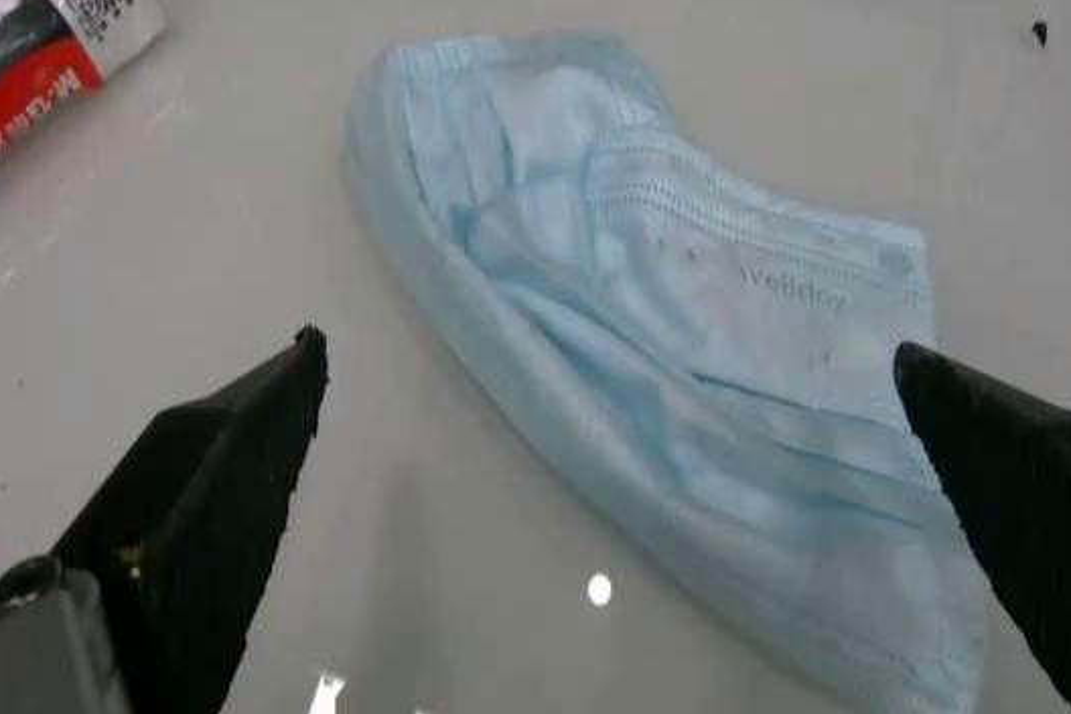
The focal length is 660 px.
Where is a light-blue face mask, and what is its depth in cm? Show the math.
Position in the image: (682, 331)
Edges: (592, 504), (815, 209)
Size in pixels = sqrt((815 - 592)**2 + (504 - 209)**2) = 370 px
Physical size ~ 8.4 cm
Depth = focal length * physical size / size in pixels = 660 * 8.4 / 370 = 15.0 cm
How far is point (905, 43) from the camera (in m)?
0.194
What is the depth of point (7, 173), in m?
0.189
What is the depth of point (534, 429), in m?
0.145
